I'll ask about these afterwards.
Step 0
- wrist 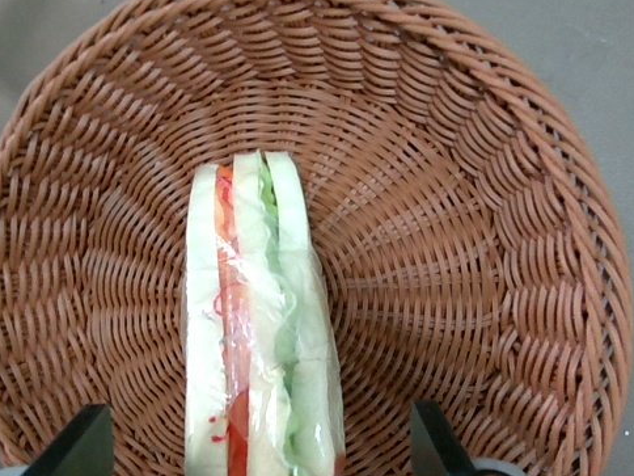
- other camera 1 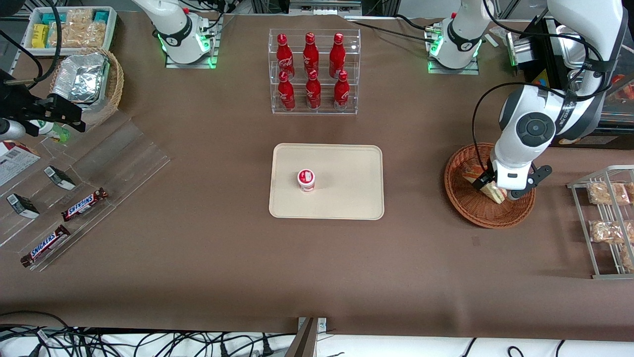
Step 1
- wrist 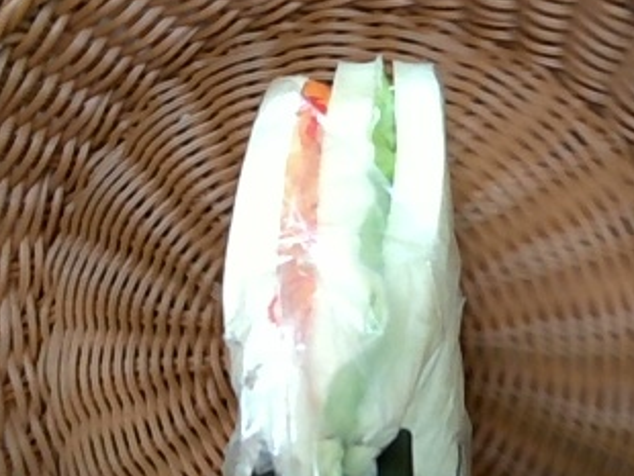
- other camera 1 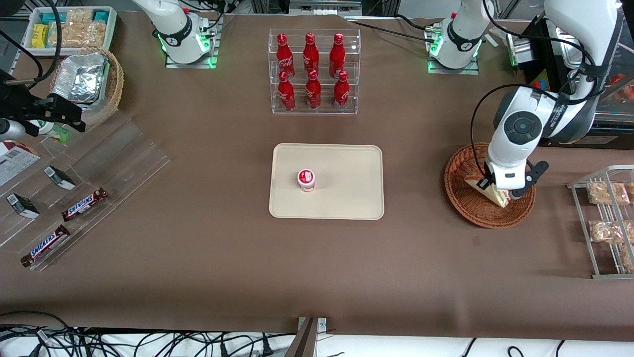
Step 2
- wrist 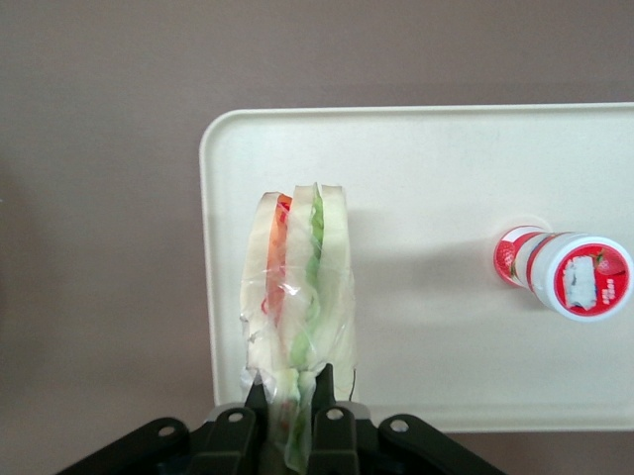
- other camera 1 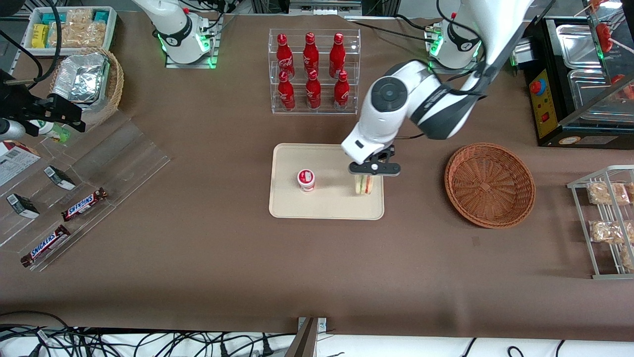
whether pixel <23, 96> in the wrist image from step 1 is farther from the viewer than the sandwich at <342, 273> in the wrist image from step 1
yes
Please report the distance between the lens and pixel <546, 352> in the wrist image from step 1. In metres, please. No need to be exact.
about 0.24 meters
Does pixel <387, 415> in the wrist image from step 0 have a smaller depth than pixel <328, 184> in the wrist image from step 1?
no
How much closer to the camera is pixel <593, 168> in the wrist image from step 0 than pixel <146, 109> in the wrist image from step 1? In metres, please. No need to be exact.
0.09 meters
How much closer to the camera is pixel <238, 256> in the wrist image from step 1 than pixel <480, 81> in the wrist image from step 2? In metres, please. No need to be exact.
0.13 meters
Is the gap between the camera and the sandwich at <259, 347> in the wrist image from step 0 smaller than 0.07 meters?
no
